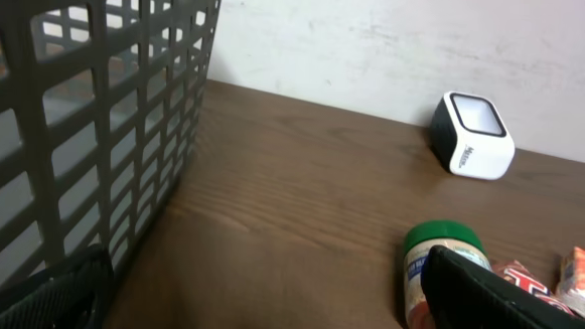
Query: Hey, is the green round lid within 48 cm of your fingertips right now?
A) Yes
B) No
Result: A)
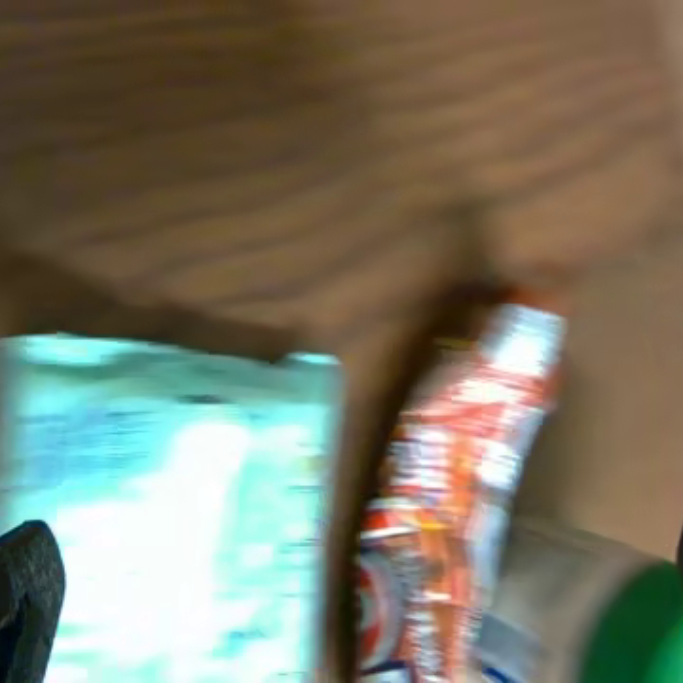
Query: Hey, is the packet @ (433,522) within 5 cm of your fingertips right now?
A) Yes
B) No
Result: B)
